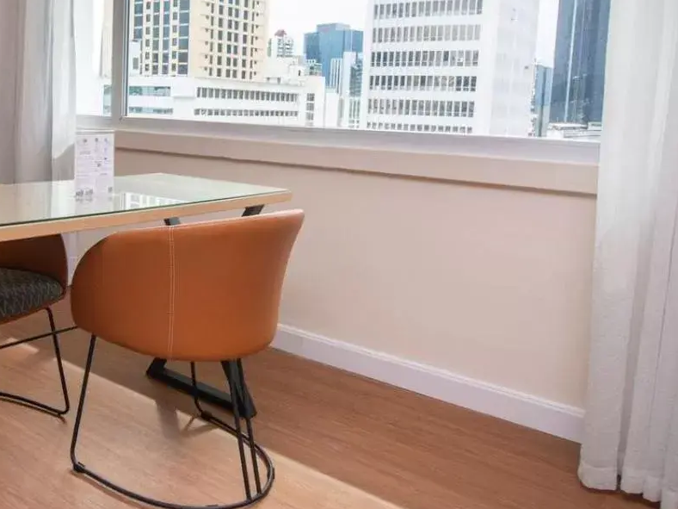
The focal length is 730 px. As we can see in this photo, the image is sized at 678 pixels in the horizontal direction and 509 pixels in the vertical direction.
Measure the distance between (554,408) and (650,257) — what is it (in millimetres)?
623

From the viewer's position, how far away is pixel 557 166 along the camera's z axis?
236cm

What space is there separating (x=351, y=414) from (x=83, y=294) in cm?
106

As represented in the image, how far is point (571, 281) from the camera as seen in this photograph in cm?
241

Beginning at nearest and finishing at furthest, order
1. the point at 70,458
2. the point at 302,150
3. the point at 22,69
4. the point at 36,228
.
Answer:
the point at 36,228, the point at 70,458, the point at 302,150, the point at 22,69

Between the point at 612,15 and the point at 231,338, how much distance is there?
1.34 m

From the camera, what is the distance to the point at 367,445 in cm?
229

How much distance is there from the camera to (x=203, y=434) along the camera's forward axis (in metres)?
2.25

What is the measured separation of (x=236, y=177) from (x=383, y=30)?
0.86 m

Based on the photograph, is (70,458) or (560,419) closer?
(70,458)

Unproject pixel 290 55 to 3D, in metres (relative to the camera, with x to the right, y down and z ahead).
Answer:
(-0.20, -0.84, 3.01)

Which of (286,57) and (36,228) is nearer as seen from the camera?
(36,228)

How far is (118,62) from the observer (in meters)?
3.46

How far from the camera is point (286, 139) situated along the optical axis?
3020mm

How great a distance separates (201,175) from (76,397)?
1170mm

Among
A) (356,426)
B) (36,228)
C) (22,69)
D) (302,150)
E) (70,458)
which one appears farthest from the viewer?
(22,69)

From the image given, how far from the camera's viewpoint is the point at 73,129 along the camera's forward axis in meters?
3.44

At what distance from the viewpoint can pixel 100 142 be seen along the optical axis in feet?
6.85

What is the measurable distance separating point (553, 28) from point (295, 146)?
3.31 feet

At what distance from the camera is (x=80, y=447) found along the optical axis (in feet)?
6.81

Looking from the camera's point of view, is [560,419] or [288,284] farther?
[288,284]

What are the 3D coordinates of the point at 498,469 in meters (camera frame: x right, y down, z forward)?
(0.43, 0.59, 2.24)

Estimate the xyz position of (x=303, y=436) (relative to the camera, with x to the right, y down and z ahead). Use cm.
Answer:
(-12, 55, 231)
